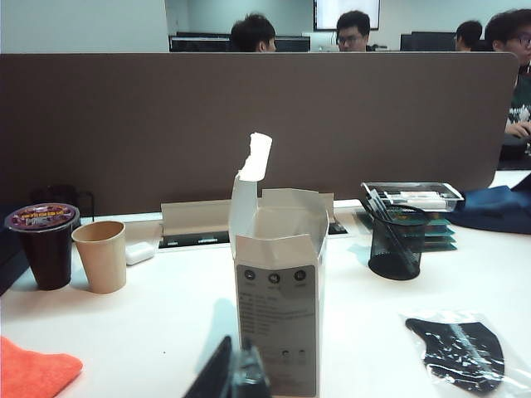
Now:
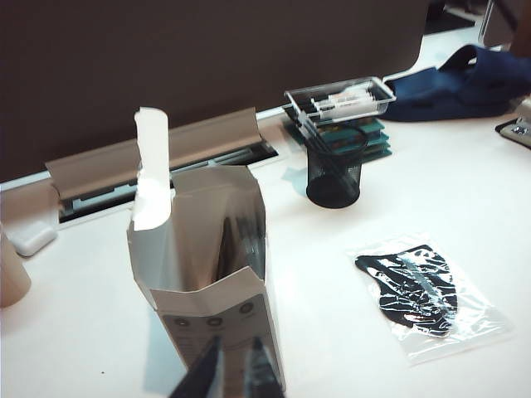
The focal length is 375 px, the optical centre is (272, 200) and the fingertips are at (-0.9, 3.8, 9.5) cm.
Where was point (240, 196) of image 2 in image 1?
[310, 220]
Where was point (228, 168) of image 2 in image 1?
[306, 193]
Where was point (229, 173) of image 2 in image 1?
[306, 198]
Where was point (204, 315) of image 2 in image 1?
[268, 268]
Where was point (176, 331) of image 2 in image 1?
[242, 284]
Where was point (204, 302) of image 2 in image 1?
[271, 253]
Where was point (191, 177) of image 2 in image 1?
[275, 193]
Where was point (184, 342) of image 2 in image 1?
[245, 299]
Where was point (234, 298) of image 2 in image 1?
[293, 260]
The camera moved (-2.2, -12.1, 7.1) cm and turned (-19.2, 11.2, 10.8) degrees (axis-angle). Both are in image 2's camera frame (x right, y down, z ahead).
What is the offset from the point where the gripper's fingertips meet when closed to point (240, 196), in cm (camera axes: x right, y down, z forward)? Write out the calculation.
Match in image 1: (310, 220)
Lens distortion: small
With the camera's turn undone = (310, 220) rotated by (19.2, -11.2, -10.8) degrees = (227, 91)
Shift in y = 91 - 196 = -105 px
Pixels from centre = 91 - 200 = -109 px
Depth = (focal length * move down - pixels from centre * move ahead) / shift = (375 * (-12.1) - (-109) * 7.1) / (-105) = (-4537.5 - (-773.9)) / (-105) = -3763.6 / (-105) = 35.8 cm
Right of the camera = (x - centre x) * depth / focal length = (240 - 272) * 35.8 / 375 = -3.1 cm
Down from the camera = (y - centre y) * depth / focal length = (196 - 200) * 35.8 / 375 = -0.4 cm
Offset = (right, down, depth) - fingertips = (-3.1, -0.4, 35.8) - (-0.9, 3.8, 9.5) = (-2.2, -4.2, 26.3) cm
Between the fingers? no
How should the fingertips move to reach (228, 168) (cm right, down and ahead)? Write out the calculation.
Match in image 1: (306, 193)
Lens distortion: small
With the camera's turn undone = (306, 193) rotated by (19.2, -11.2, -10.8) degrees = (217, 62)
Shift in y = 62 - 168 = -106 px
Pixels from centre = 62 - 200 = -138 px
Depth = (focal length * move down - pixels from centre * move ahead) / shift = (375 * (-12.1) - (-138) * 7.1) / (-106) = (-4537.5 - (-979.8)) / (-106) = -3557.7 / (-106) = 33.6 cm
Right of the camera = (x - centre x) * depth / focal length = (228 - 272) * 33.6 / 375 = -3.9 cm
Down from the camera = (y - centre y) * depth / focal length = (168 - 200) * 33.6 / 375 = -2.9 cm
Offset = (right, down, depth) - fingertips = (-3.9, -2.9, 33.6) - (-0.9, 3.8, 9.5) = (-3.0, -6.7, 24.1) cm
Between the fingers? no
